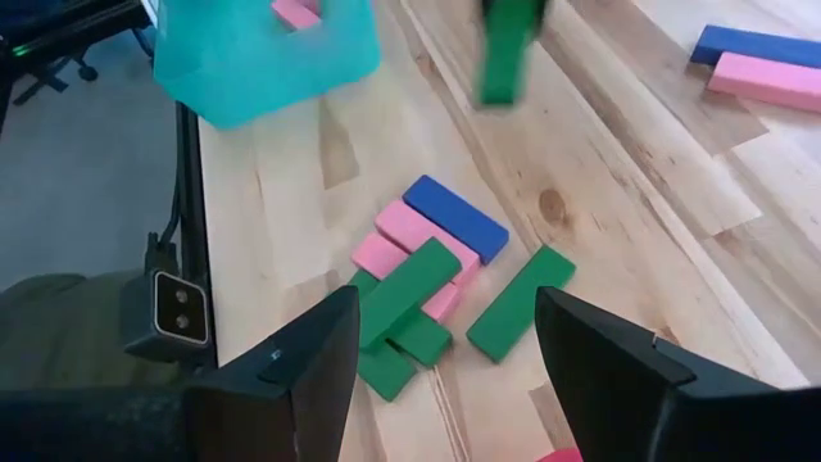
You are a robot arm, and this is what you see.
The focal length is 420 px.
Getting the TCP in line with the green block at column 500, row 326 takes 0.035 metres right and 0.079 metres down.
With respect to the gripper tips, the lateral displacement of the pink block at column 783, row 84 is 0.229 metres right.
Right now, the blue block at column 445, row 209 is 0.174 metres from the gripper tips.
Looking through the camera, the pink block at column 783, row 84 is about 0.273 metres away.
Only counting the approach direction, the green block at column 500, row 326 is forward of the fingertip plane by 0.109 metres.
